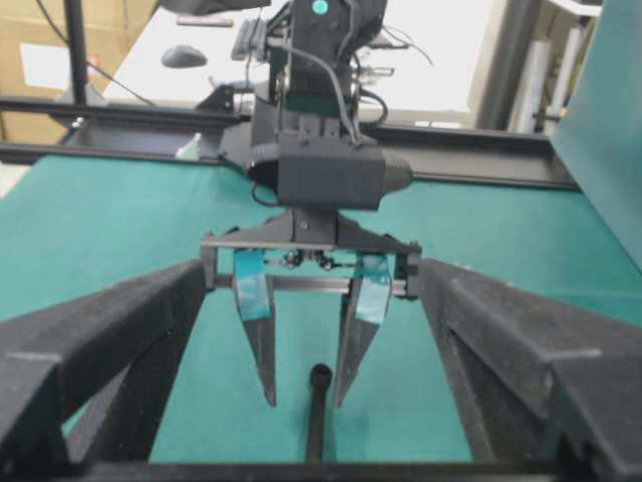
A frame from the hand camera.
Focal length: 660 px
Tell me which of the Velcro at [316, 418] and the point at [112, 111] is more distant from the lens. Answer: My answer is the point at [112, 111].
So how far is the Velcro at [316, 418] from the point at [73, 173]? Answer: Just about 52.7cm.
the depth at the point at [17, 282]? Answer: Depth: 61.5cm.
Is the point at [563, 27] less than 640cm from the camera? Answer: yes
